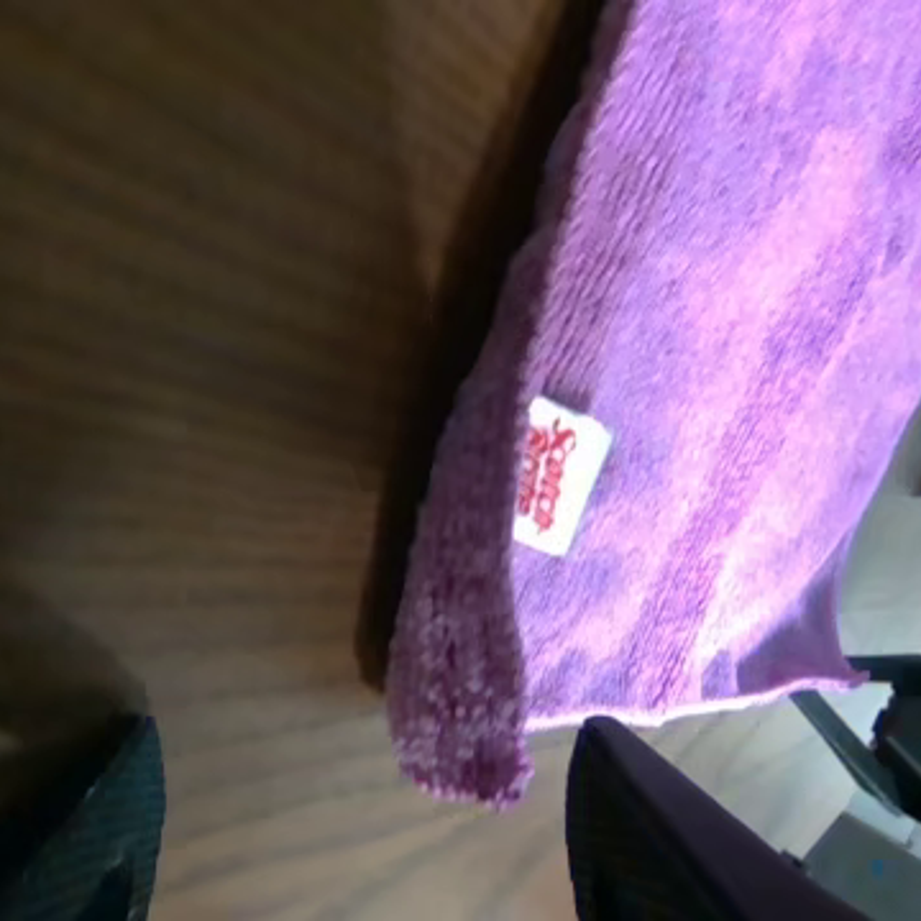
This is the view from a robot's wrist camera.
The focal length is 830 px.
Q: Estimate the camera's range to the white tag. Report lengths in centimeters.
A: 12.7 centimeters
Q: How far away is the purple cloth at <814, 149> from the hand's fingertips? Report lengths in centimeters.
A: 14.8 centimeters
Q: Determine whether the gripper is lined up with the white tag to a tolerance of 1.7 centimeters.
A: no
